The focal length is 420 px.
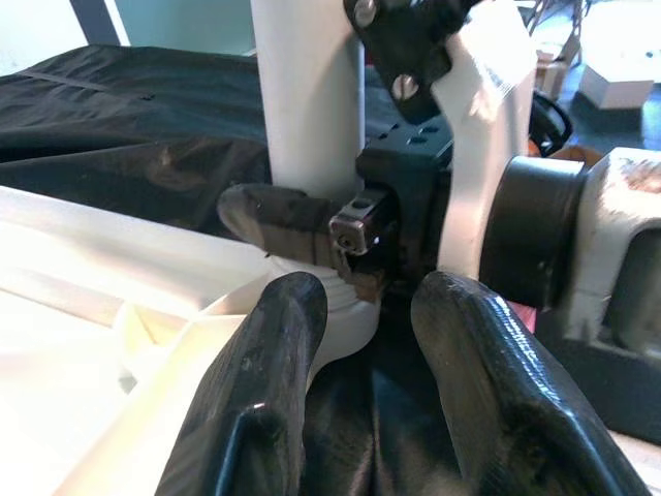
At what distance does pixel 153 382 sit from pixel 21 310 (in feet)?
0.331

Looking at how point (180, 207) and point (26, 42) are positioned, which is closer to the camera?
point (180, 207)

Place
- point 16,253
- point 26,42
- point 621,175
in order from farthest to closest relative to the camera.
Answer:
point 26,42 > point 16,253 > point 621,175

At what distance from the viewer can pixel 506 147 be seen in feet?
0.338

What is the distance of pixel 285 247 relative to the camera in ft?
0.422

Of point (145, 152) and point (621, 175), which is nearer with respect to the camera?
point (621, 175)

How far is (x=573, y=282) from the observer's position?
9.7cm

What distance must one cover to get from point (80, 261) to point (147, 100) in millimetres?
235

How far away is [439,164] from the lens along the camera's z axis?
0.350 feet

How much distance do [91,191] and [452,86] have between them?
9.90 inches

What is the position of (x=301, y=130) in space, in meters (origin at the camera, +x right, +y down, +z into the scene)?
(-0.010, -0.034, 0.119)

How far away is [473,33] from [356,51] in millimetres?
35

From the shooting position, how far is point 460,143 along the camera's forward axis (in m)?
0.093

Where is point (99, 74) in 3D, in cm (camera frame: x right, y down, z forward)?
(-26.0, -19.3, 45.6)

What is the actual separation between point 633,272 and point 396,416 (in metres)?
0.099

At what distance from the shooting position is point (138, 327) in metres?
0.176

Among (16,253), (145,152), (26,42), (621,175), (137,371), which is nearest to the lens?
(621,175)

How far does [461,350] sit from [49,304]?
0.671 ft

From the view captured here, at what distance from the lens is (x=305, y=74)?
0.111m

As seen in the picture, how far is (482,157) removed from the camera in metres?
0.093

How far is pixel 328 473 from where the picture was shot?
5.70 inches

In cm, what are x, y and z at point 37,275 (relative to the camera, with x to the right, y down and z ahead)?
(-14.4, 1.2, 19.9)

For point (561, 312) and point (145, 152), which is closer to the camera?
point (561, 312)
